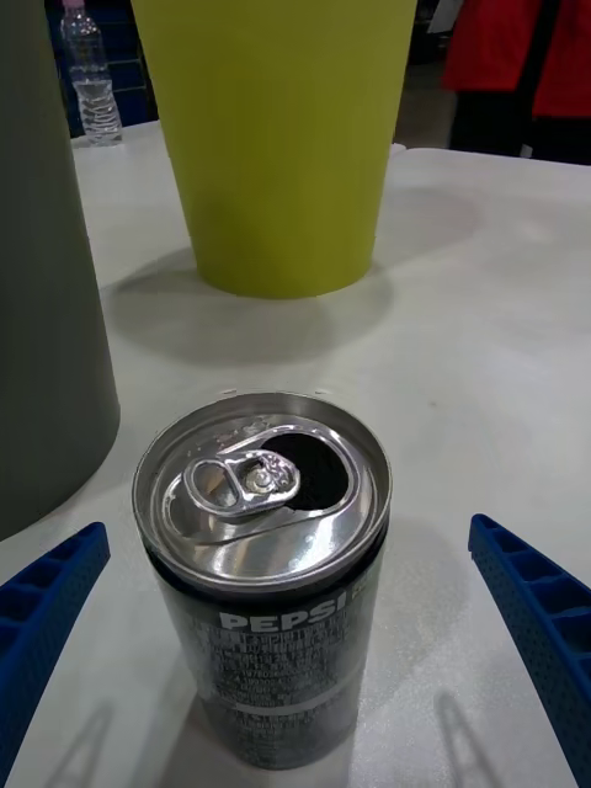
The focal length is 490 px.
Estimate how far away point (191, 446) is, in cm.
10.8
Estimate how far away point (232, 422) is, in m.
0.113
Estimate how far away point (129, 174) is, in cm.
69.8
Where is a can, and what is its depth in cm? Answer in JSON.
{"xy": [267, 550], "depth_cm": 8.8}
